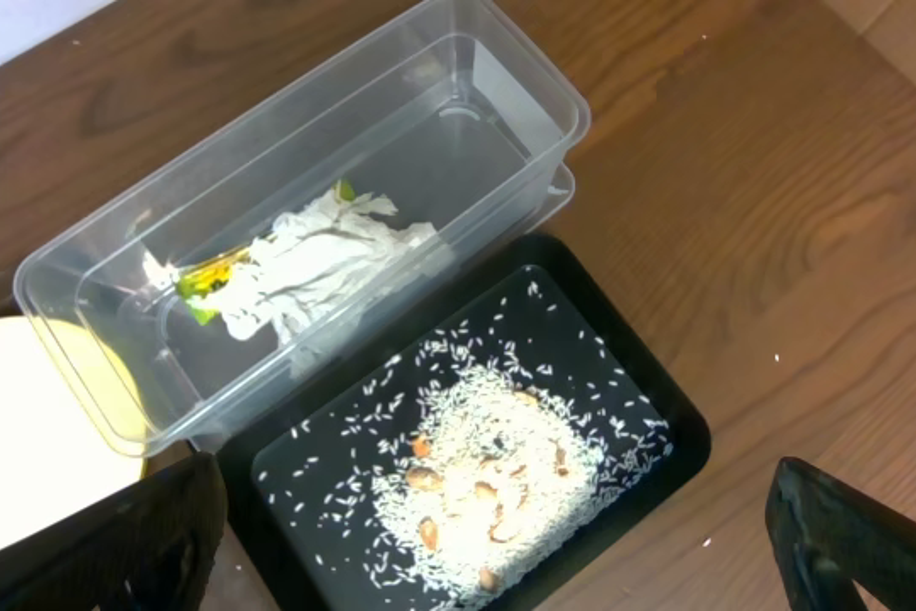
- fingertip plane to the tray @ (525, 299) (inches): 11.5
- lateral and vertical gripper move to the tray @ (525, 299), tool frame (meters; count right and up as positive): (+0.024, -0.092)
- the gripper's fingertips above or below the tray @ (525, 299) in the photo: below
